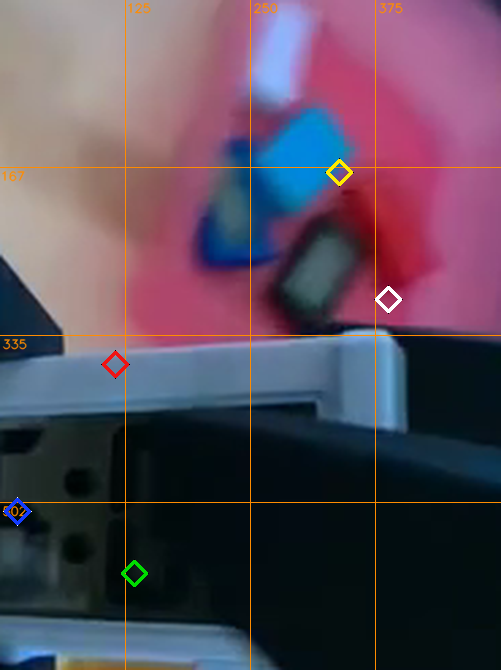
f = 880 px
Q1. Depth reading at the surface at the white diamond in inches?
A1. about 19.5 inches

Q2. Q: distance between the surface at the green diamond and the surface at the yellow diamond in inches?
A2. about 16.9 inches

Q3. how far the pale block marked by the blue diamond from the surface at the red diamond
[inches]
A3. about 0.8 inches

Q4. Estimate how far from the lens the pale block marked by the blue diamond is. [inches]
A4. about 3.6 inches

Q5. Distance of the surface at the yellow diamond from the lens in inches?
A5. about 19.7 inches

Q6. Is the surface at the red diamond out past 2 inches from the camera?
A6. yes

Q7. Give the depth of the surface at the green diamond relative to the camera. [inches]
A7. about 3.5 inches

